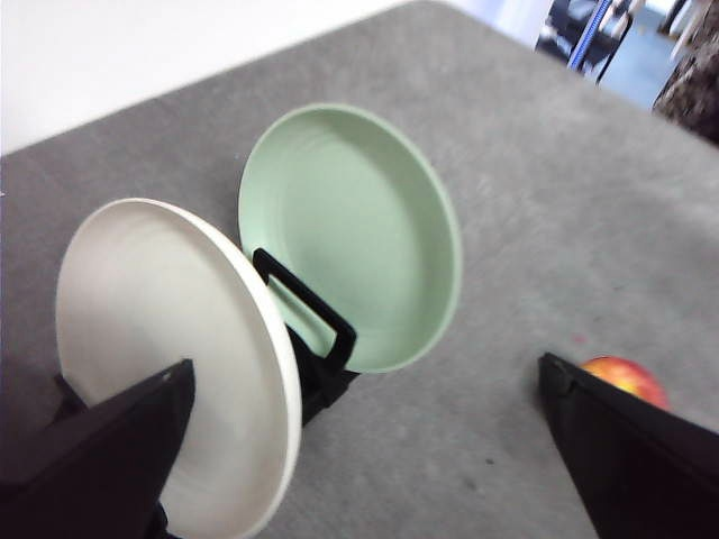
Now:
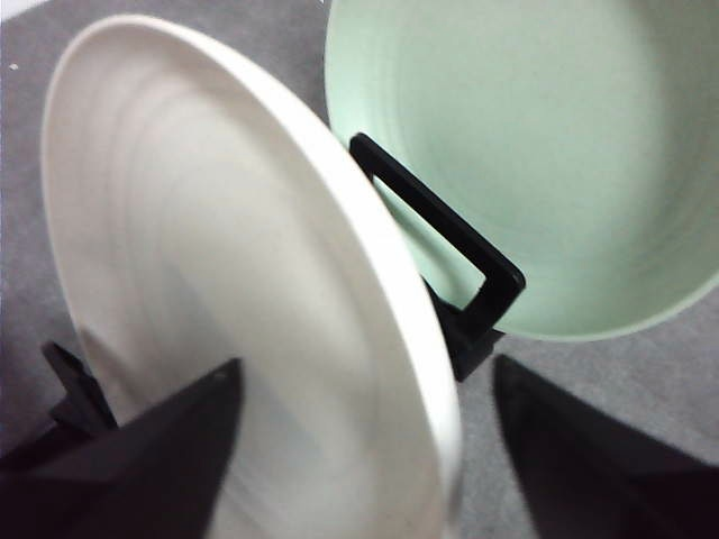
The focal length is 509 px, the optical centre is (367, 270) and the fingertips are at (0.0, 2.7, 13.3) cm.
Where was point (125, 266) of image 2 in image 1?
[105, 329]
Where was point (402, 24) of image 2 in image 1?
[286, 184]
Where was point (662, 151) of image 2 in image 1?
[418, 259]
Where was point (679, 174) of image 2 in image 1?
[427, 272]
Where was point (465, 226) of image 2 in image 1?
[322, 303]
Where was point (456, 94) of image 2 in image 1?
[317, 226]
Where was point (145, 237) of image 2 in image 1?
[124, 309]
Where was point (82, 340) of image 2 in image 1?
[67, 378]
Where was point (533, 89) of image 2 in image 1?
[356, 224]
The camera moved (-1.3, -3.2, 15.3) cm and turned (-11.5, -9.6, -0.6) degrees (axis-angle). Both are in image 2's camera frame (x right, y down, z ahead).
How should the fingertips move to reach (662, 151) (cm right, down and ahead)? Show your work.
In image 1: (418, 259)
Lens distortion: small
Without the rotation = (418, 259) rotated by (11.5, 9.6, 0.6) degrees = (510, 154)
Parallax in x = 510 - 662 = -152 px
Pixels from centre = 510 - 367 = 143 px
Depth = (focal length * move right - pixels from centre * move ahead) / parallax = (509 * (-1.3) - 143 * 15.3) / (-152) = (-661.7 - 2187.9) / (-152) = -2849.6 / (-152) = 18.7 cm
Right of the camera = (x - centre x) * depth / focal length = (662 - 367) * 18.7 / 509 = 10.8 cm
Down from the camera = (y - centre y) * depth / focal length = (151 - 270) * 18.7 / 509 = -4.4 cm
Offset = (right, down, depth) - fingertips = (10.8, -4.4, 18.7) - (0.0, 2.7, 13.3) = (10.8, -7.1, 5.4) cm
Between the fingers? no
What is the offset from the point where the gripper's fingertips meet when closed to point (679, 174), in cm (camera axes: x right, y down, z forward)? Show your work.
In image 1: (427, 272)
Lens distortion: small
Without the rotation = (427, 272) rotated by (11.5, 9.6, 0.6) degrees = (519, 168)
Parallax in x = 519 - 679 = -160 px
Pixels from centre = 519 - 367 = 152 px
Depth = (focal length * move right - pixels from centre * move ahead) / parallax = (509 * (-1.3) - 152 * 15.3) / (-160) = (-661.7 - 2325.6) / (-160) = -2987.3 / (-160) = 18.7 cm
Right of the camera: about 11.3 cm
Down from the camera: about -3.5 cm
Offset = (right, down, depth) - fingertips = (11.3, -3.5, 18.7) - (0.0, 2.7, 13.3) = (11.3, -6.2, 5.4) cm
Between the fingers? no
